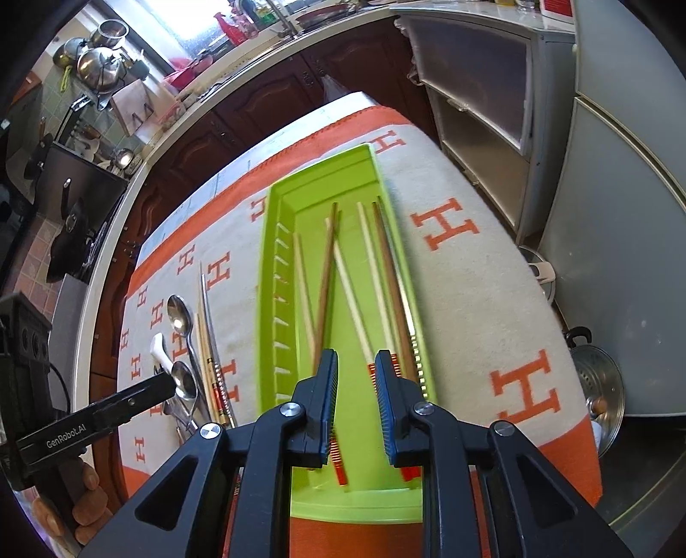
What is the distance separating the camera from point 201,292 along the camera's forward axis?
12.23 inches

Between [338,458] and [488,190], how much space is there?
36.84 inches

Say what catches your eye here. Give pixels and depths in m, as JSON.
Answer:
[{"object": "long lime-green plastic tray", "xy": [275, 275], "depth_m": 0.223}]

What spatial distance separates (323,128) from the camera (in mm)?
352

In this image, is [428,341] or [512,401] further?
[428,341]

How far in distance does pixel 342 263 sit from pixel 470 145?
83.2 cm

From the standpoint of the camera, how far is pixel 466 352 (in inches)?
6.61

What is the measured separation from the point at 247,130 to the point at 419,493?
3.577ft

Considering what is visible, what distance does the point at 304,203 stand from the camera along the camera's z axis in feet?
0.911

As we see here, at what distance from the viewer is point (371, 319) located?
0.204 m

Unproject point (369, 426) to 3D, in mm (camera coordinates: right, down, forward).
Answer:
(10, 94, 172)

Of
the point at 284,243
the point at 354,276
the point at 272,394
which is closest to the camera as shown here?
the point at 272,394

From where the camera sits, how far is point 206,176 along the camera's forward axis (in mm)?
885

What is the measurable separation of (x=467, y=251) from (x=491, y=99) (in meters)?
0.567

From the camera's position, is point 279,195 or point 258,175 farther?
point 258,175

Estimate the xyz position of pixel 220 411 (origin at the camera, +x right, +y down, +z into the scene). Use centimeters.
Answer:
(-13.8, 12.0, 22.5)

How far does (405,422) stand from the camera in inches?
3.05

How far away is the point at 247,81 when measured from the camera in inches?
24.36
